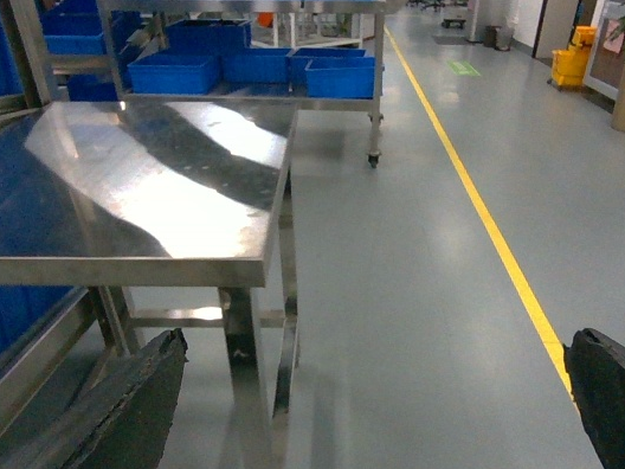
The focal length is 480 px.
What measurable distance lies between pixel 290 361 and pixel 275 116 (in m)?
0.589

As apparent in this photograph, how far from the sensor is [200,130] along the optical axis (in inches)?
35.11

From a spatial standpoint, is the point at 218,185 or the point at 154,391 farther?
the point at 218,185

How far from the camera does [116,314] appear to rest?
134.3 centimetres

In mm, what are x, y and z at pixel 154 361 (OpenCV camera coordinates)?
(-28, 23, 85)

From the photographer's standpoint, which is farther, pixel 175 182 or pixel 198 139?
pixel 198 139

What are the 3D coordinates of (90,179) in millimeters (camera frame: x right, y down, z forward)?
(-323, -80, 702)

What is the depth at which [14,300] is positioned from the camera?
1.111m

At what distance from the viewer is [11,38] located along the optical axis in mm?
969

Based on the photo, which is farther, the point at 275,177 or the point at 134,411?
the point at 275,177

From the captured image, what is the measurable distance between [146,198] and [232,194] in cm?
11.5

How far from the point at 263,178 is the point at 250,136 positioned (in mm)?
195

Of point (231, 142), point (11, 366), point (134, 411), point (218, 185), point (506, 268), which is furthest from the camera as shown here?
point (506, 268)

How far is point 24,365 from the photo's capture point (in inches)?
42.13

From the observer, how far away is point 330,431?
1.221m

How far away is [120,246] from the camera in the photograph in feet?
1.761

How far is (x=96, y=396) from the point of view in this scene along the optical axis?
78 millimetres

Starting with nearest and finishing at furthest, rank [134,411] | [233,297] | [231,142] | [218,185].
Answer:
[134,411] < [233,297] < [218,185] < [231,142]

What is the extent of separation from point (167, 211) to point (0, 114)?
59.5 centimetres

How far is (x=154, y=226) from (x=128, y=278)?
0.255 feet

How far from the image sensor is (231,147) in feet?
2.665

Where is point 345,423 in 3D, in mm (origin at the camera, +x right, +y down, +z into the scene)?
(85, 496, 1242)

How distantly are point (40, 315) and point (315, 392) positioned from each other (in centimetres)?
74.1
